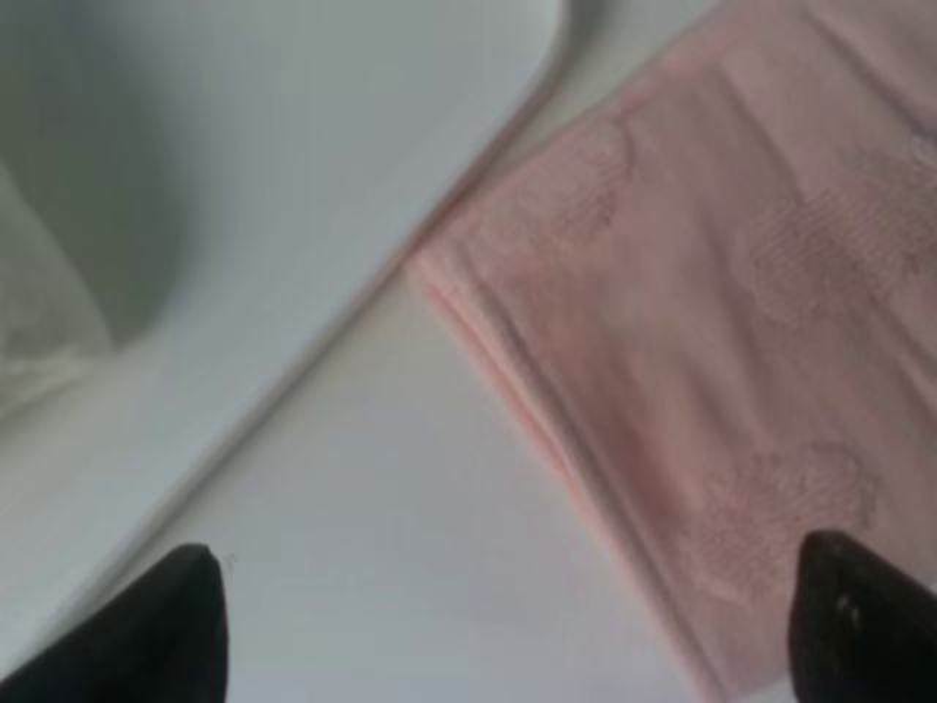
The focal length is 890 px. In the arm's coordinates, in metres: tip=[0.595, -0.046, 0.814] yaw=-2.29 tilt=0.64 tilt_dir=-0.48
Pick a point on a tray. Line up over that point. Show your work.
Tray: at (295, 176)
Where the gripper would land: (554, 565)
Gap right in the picture ≈ -0.065 m
Gap up in the picture ≈ 0.099 m
Picture right, in the arm's axes = (cos(yaw), sin(yaw)) = (cos(-2.29), sin(-2.29)) = (-0.659, -0.752)
Picture up, in the arm's axes = (-sin(yaw), cos(yaw)) = (0.752, -0.659)
Move = gap right × picture right + gap up × picture up = -0.065 × (-0.659, -0.752) + 0.099 × (0.752, -0.659) = (0.117, -0.016) m
New position = tip + move = (0.595, -0.046) + (0.117, -0.016) = (0.712, -0.062) m
Distance to move = √(0.117² + (-0.016)²) = 0.118 m
Lined up before the move (within 0.02 m)? 0.118 ≥ 0.02, so no
